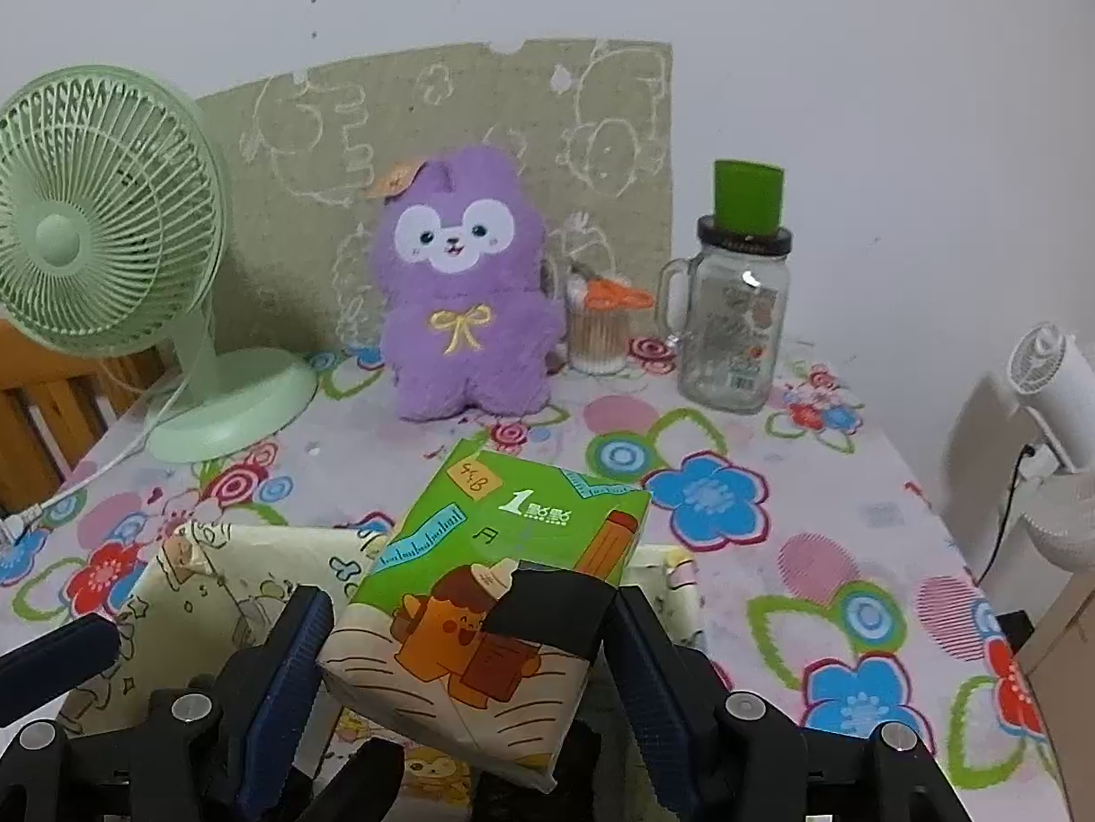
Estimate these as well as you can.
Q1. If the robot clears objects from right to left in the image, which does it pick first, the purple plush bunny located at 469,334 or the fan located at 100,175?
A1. the purple plush bunny

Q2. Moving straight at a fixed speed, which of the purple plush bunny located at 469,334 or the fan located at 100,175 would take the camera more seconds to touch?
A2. the purple plush bunny

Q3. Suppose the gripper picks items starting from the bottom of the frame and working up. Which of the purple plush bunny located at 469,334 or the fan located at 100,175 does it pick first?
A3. the purple plush bunny

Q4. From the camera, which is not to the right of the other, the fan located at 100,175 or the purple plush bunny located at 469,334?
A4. the fan

